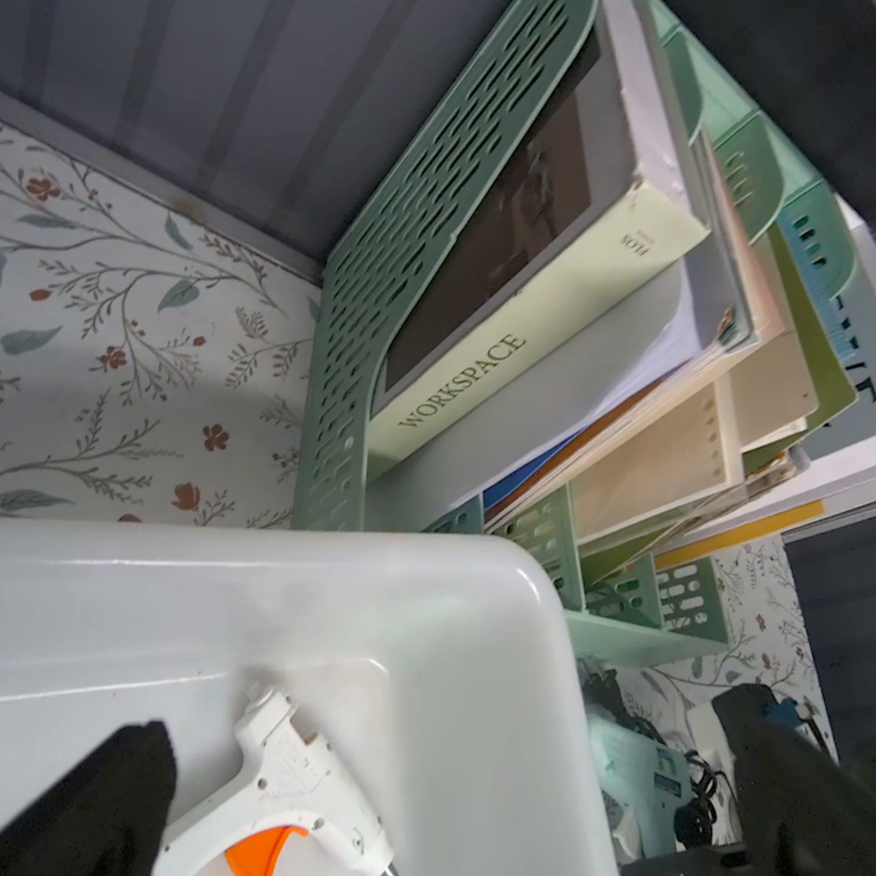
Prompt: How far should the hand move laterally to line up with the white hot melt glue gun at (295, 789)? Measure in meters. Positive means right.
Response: -0.073

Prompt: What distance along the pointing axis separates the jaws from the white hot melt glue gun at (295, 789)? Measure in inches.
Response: 4.7

